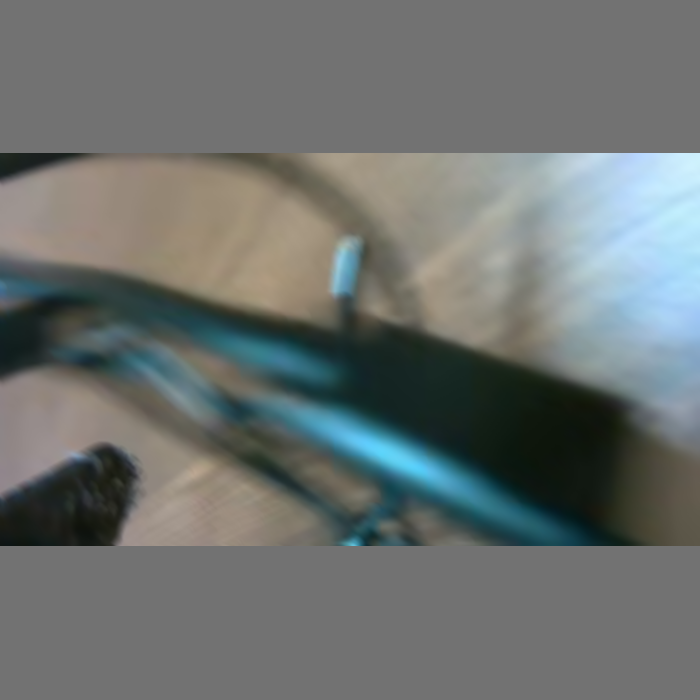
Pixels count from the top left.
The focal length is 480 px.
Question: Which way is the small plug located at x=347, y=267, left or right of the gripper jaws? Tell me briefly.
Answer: My answer: left.

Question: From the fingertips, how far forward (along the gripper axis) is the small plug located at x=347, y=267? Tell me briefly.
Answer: It's 14.0 centimetres.

